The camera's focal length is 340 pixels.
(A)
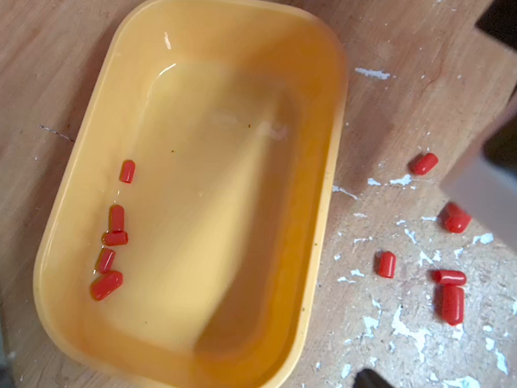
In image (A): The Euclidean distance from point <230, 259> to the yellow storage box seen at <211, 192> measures 5.2 cm.
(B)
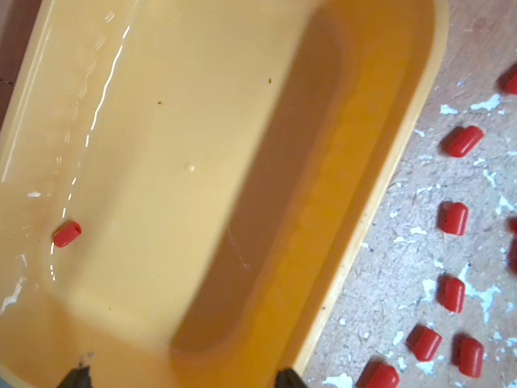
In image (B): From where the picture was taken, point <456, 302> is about 23.2 cm away.
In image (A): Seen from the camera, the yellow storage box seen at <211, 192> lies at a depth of 27.5 cm.
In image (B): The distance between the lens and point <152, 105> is 20.2 cm.
